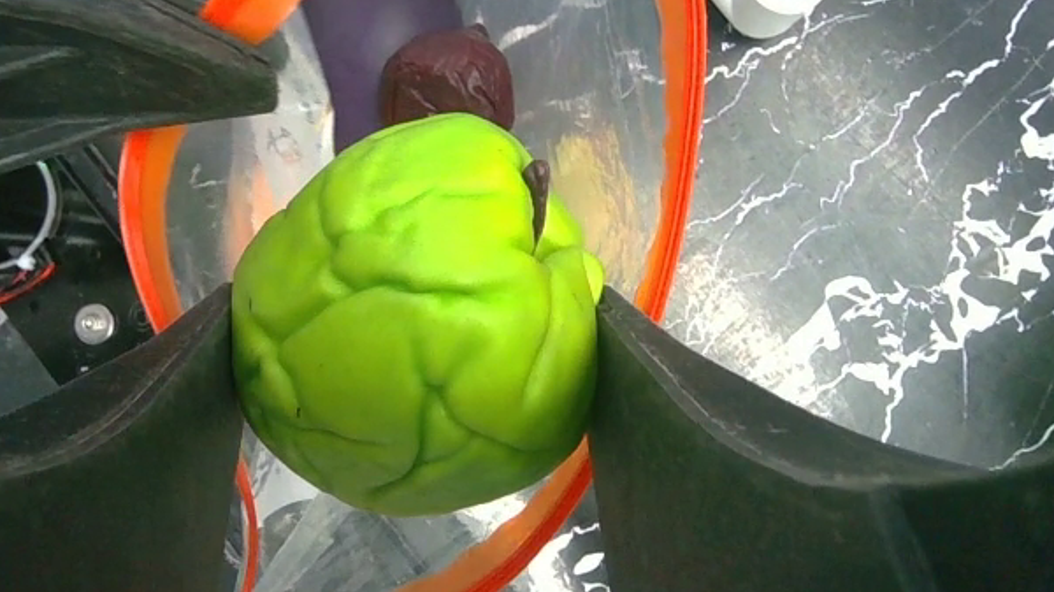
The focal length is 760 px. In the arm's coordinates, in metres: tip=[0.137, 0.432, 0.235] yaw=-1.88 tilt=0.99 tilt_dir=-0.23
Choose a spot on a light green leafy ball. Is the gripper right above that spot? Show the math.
Light green leafy ball: pixel (411, 310)
Spot straight below the gripper: (418, 300)
Error right in the picture ≈ 0.004 m
Error up in the picture ≈ -0.001 m
Picture right, in the arm's axes = (cos(yaw), sin(yaw)) = (cos(-1.88), sin(-1.88)) = (-0.304, -0.953)
Picture up, in the arm's axes = (-sin(yaw), cos(yaw)) = (0.953, -0.304)
Move = error right · picture right + error up · picture up = 0.004 · (-0.304, -0.953) + (-0.001) · (0.953, -0.304) = (-0.002, -0.004) m
New position = tip + move = (0.137, 0.432) + (-0.002, -0.004) = (0.135, 0.428) m
Length of the move = √((-0.002)² + (-0.004)²) = 0.004 m
Lined up (within 0.02 m)? 0.004 < 0.02, so yes
